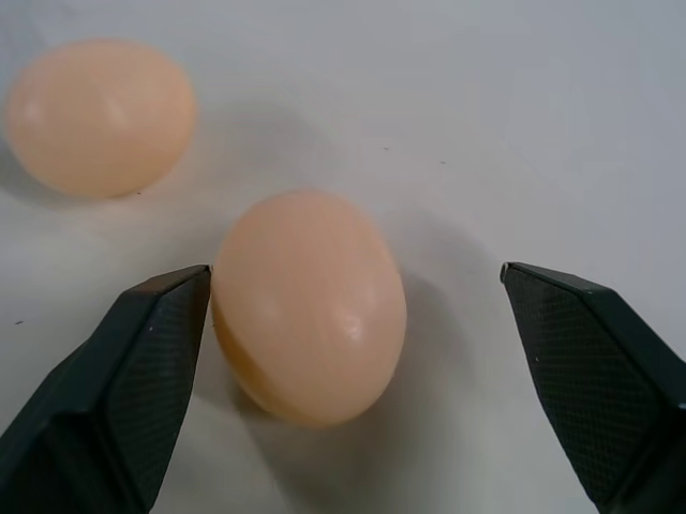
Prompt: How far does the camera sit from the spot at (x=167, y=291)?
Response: 76 millimetres

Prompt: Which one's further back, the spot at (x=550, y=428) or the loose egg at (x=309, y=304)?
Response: The spot at (x=550, y=428)

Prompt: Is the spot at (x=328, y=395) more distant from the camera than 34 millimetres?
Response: Yes

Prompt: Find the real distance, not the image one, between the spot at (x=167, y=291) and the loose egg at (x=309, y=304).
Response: 25 millimetres

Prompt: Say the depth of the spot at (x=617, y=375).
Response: 63 millimetres

